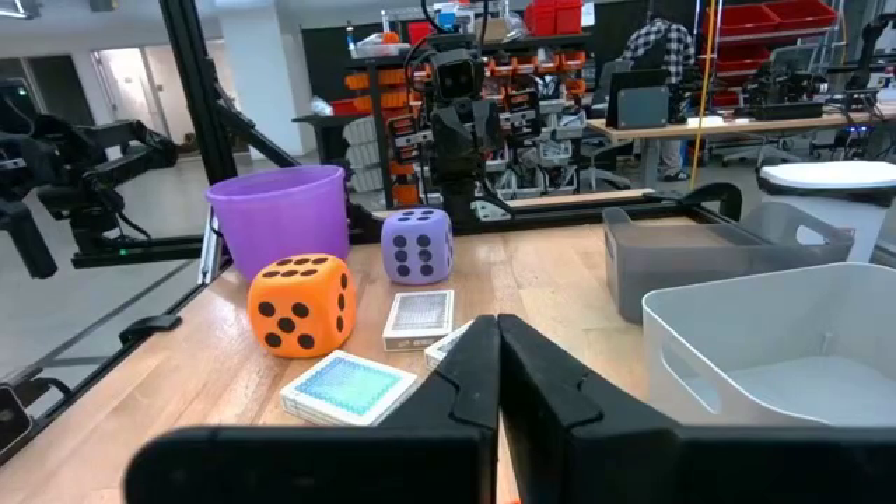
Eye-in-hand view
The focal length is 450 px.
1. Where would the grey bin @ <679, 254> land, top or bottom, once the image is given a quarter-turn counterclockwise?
top
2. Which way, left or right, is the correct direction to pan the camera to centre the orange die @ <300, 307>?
left
